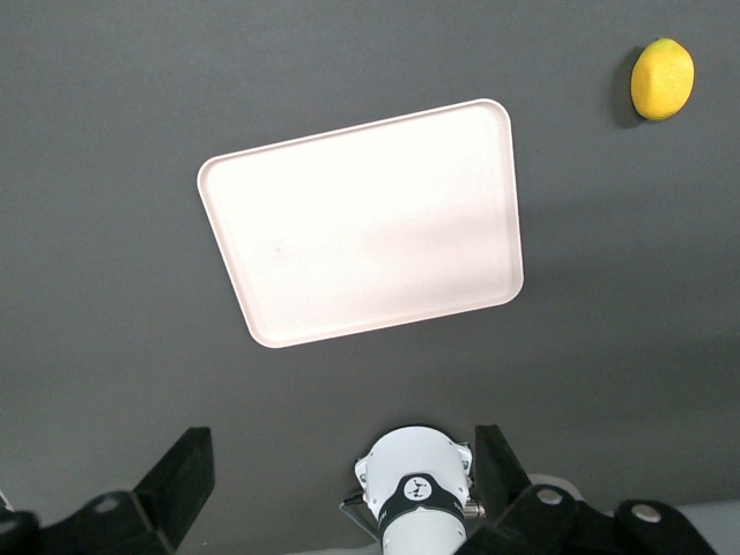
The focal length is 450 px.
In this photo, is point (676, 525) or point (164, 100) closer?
point (676, 525)

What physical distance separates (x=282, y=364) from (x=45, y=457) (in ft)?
1.331

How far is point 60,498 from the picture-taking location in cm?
71.3

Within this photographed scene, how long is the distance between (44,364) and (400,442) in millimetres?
509

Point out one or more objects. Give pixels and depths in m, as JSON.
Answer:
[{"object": "cream-white tray", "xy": [363, 226], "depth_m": 0.566}, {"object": "yellow lemon", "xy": [661, 79], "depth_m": 0.468}]

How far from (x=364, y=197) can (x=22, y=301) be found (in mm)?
470

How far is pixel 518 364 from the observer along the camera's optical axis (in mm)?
632

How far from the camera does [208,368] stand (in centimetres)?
63.2

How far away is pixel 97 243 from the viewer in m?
0.561

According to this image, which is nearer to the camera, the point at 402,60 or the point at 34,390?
the point at 402,60

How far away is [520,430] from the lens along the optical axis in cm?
67.5

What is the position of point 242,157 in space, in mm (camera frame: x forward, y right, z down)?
(527, -154, -148)

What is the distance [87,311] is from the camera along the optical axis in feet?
1.953

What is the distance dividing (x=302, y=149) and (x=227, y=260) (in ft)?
0.562

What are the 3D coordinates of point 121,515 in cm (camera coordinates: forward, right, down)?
(10.0, -5.6, 5.2)

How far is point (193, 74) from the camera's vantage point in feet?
1.613

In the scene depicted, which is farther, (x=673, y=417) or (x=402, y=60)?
(x=673, y=417)

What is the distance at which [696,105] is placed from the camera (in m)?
0.505
